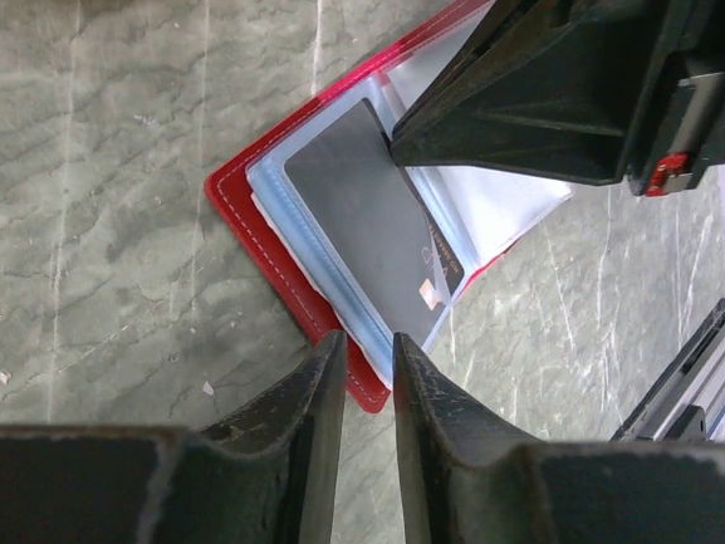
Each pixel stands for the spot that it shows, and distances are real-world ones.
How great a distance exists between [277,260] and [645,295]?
307 mm

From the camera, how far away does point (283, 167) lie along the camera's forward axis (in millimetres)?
154

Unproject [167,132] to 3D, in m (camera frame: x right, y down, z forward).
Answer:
(-0.057, -0.041, 0.145)

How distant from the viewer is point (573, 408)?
0.951ft

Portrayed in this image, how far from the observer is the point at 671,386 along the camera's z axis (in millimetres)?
415

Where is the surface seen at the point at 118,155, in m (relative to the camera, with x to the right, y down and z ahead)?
(-0.067, -0.032, 0.137)

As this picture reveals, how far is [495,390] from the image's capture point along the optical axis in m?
0.242

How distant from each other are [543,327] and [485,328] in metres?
0.052

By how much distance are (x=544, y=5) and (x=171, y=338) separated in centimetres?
13.9

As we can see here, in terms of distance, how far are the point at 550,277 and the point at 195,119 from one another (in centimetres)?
20.5

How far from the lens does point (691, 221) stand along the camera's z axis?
0.415 m

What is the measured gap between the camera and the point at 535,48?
0.131m

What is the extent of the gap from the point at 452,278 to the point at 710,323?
1.279 feet

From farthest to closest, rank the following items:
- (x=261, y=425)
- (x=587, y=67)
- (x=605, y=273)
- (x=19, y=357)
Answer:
(x=605, y=273)
(x=587, y=67)
(x=19, y=357)
(x=261, y=425)

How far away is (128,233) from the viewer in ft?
0.454

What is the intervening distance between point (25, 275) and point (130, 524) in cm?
11.6

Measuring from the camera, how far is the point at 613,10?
12.0 centimetres

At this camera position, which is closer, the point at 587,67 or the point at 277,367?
the point at 587,67

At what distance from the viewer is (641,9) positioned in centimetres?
12.0

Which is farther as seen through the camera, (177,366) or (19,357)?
(177,366)

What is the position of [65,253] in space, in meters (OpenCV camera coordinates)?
(-0.077, -0.005, 0.129)

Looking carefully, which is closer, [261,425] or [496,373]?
[261,425]

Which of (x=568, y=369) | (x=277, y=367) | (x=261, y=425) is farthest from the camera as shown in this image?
(x=568, y=369)
